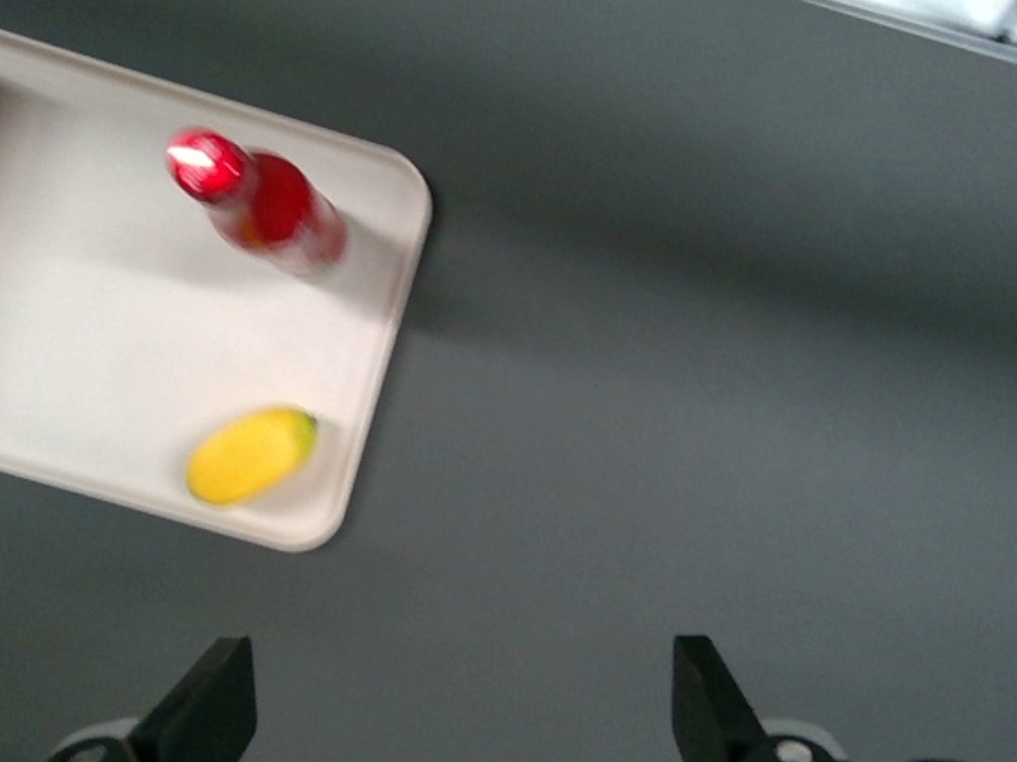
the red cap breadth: 33 mm
